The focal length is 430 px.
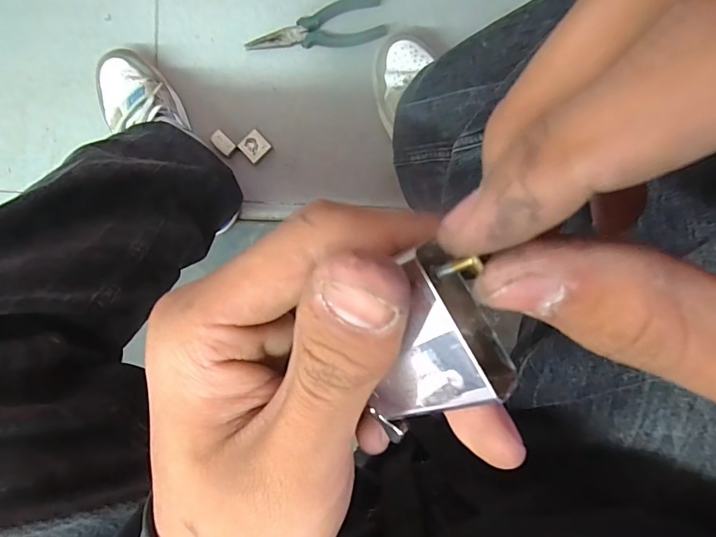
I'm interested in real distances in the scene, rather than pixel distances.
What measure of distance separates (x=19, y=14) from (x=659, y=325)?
0.884 m

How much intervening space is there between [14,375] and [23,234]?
0.125 m

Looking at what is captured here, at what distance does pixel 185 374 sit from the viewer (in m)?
0.096

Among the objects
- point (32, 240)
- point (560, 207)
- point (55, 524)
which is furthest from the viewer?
point (32, 240)

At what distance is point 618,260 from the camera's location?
7.5 centimetres

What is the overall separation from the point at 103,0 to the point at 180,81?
175 millimetres

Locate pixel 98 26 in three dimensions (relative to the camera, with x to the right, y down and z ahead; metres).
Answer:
(-0.395, -0.366, 0.621)

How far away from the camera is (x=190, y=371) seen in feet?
0.316

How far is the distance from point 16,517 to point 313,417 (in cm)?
16.8

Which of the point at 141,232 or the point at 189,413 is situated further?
the point at 141,232

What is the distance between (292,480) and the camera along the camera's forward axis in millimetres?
92

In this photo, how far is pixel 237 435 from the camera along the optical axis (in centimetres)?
9.9

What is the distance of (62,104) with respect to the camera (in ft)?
2.060

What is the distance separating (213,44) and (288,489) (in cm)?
67.9

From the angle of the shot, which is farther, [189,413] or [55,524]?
[55,524]

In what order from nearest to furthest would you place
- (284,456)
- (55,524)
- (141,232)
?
1. (284,456)
2. (55,524)
3. (141,232)

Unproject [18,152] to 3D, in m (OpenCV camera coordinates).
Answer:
(-0.529, -0.180, 0.623)

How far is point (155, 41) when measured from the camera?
2.046ft

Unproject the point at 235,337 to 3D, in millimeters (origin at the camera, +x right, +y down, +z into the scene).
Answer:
(-29, 16, 99)

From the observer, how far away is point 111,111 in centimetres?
57.3

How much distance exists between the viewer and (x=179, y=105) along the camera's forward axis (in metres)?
0.615

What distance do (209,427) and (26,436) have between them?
0.493ft

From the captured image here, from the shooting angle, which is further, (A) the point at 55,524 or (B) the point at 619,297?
(A) the point at 55,524
